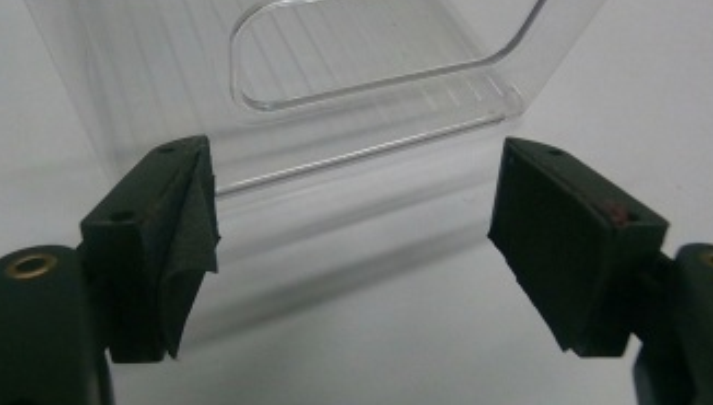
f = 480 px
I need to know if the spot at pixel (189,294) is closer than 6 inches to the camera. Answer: Yes.
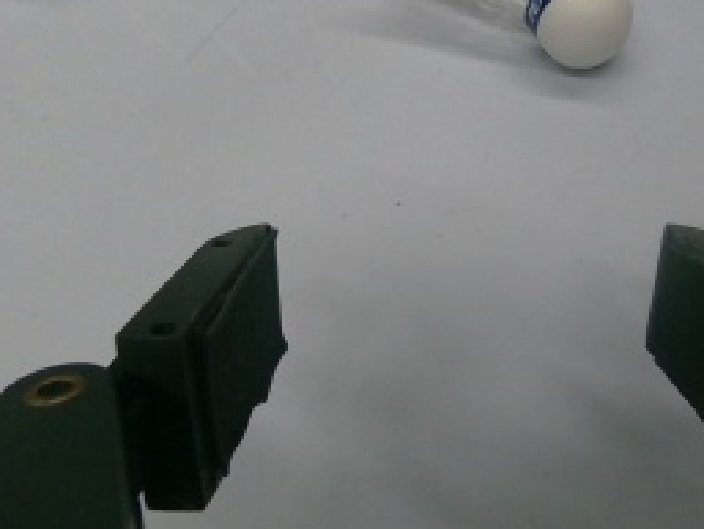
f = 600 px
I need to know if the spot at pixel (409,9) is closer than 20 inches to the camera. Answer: Yes.
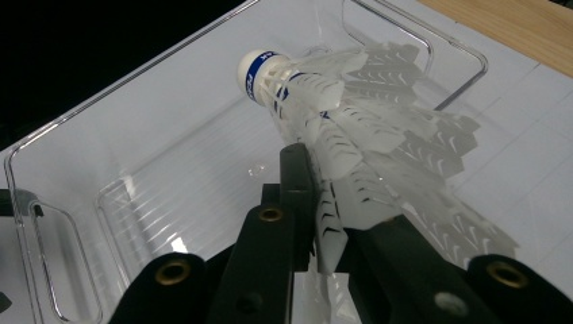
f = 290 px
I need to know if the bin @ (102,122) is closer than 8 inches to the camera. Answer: No.
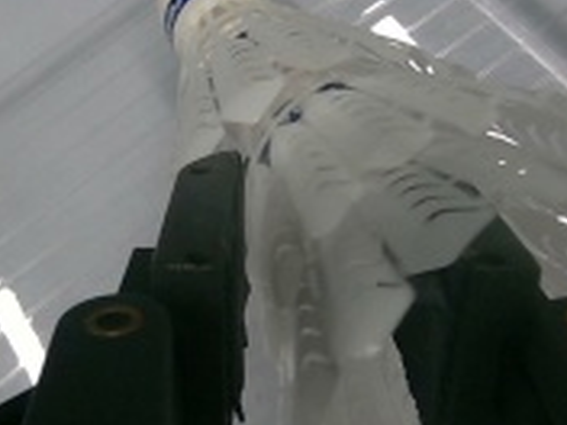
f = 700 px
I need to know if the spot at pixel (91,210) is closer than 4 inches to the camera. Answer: No.
